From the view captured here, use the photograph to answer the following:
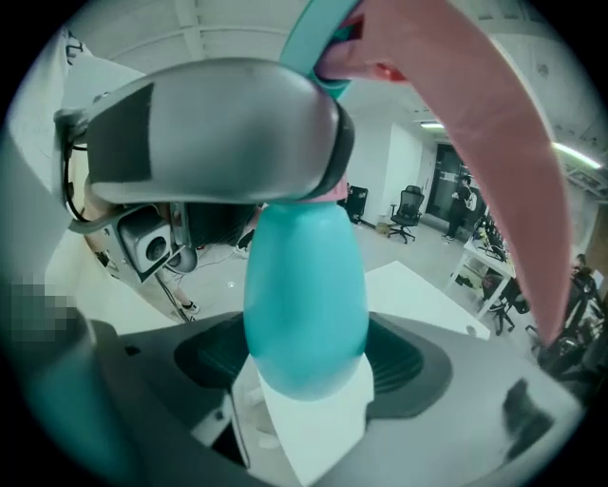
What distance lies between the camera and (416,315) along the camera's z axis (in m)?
0.442

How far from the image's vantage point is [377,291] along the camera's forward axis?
570 mm

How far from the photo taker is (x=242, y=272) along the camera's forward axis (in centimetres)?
199.4

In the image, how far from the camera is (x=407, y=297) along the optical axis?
0.529 metres

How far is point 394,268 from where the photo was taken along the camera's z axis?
2.303 ft

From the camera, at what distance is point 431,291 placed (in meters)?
0.534
